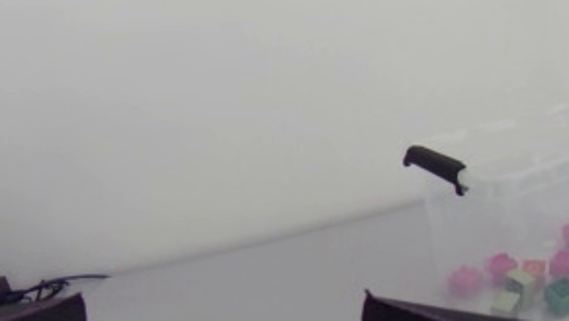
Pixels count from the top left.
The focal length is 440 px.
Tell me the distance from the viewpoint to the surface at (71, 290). 0.702 m, roughly.
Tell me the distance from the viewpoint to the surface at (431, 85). 0.750 m, roughly.
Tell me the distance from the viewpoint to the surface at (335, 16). 0.710 m, roughly.
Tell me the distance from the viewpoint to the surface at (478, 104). 0.767 m, roughly.
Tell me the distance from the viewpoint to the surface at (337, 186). 0.761 m, roughly.
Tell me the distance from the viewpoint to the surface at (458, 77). 0.753 m, roughly.
